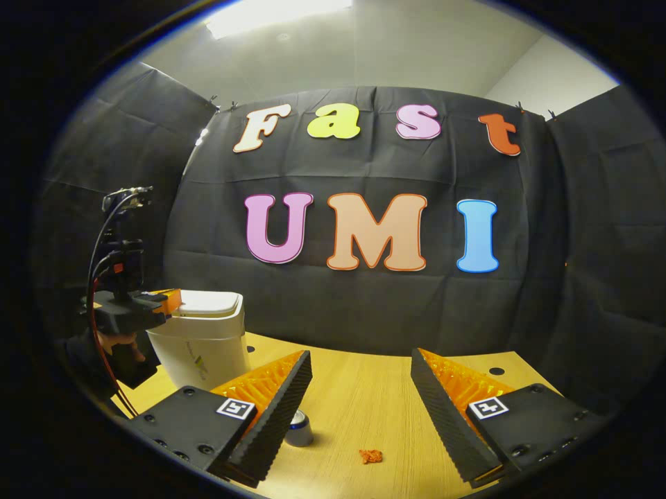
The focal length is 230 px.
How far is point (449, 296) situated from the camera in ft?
2.479

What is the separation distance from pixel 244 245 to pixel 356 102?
97.7cm

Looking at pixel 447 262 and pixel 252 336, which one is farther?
pixel 252 336

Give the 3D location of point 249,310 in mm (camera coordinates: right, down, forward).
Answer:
(-385, 299, 955)

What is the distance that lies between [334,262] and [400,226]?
0.969 feet

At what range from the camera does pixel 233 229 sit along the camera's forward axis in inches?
39.55

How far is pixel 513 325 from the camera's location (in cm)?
66.7

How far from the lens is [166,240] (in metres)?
1.137

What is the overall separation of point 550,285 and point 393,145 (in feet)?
3.192

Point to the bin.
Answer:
(202, 346)

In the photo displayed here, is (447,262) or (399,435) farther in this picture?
(447,262)

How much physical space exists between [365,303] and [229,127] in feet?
4.656

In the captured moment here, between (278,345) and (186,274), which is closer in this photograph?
(278,345)

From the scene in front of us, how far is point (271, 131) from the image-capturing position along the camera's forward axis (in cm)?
104.9

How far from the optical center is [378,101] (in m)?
0.938

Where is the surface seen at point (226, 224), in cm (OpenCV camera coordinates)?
(-51.6, -14.9, 102.0)

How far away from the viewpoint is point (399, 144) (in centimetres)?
87.5

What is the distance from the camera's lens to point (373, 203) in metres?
0.862
